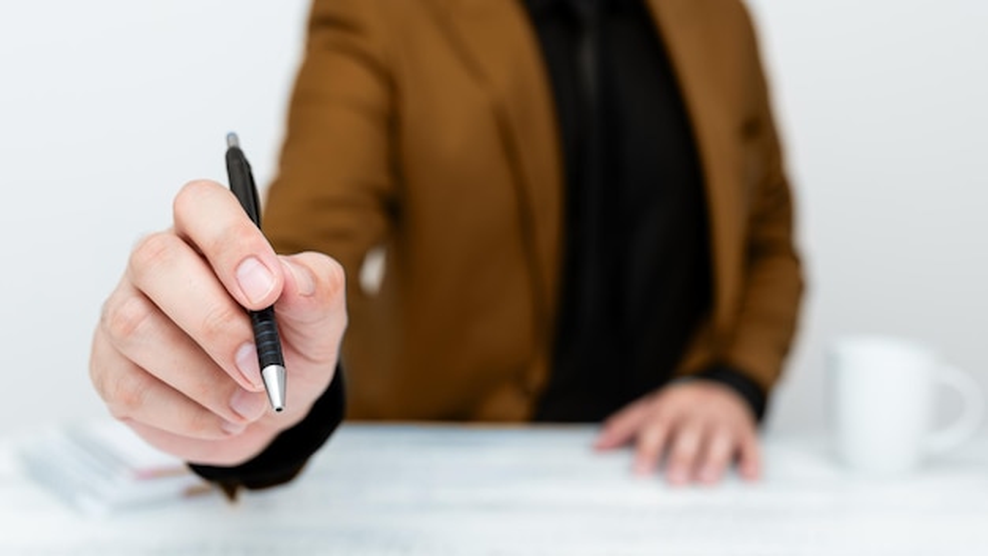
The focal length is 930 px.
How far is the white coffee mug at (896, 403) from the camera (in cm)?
84.5
